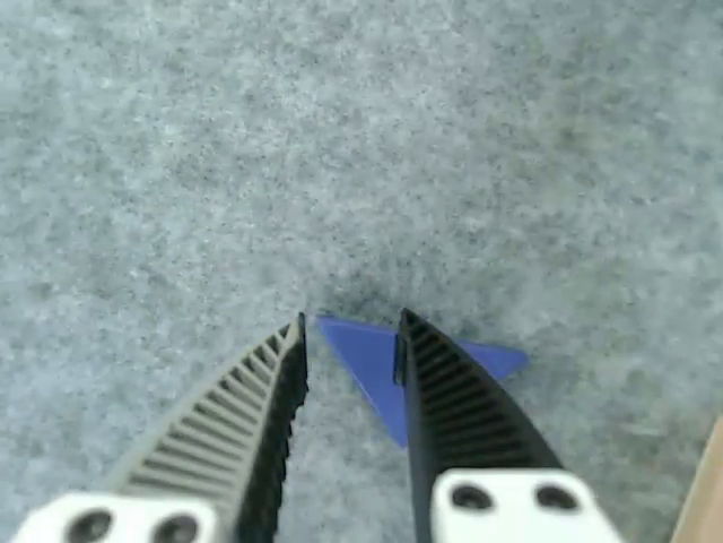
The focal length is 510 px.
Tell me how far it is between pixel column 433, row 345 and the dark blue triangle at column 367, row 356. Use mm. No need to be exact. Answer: 39
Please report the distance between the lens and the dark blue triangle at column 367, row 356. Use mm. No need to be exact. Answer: 153
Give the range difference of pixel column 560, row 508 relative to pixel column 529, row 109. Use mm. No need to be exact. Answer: -85
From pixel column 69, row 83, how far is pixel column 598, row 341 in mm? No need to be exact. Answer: 179
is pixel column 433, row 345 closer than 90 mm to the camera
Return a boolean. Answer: false
